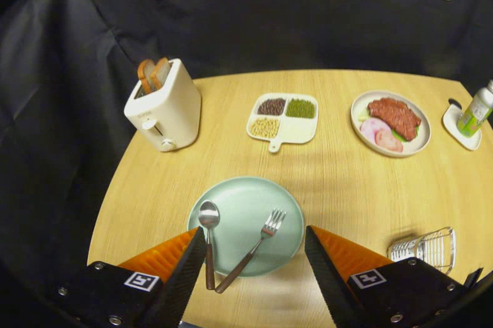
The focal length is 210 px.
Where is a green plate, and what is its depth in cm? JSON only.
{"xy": [245, 197], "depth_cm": 36.5}
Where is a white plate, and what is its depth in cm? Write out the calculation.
Pixel: (295, 127)
Edges: (247, 121), (316, 124)
Span in pixels = √((316 - 247)² + (124 - 121)²) = 69 px
True span ≈ 15.9 cm
Depth = focal length × true span / span in pixels = 210 × 15.9 / 69 = 48.4 cm
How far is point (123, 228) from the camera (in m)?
0.368
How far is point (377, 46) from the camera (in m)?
0.508
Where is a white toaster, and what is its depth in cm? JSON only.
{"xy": [162, 112], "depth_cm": 37.4}
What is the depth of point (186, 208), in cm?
38.1
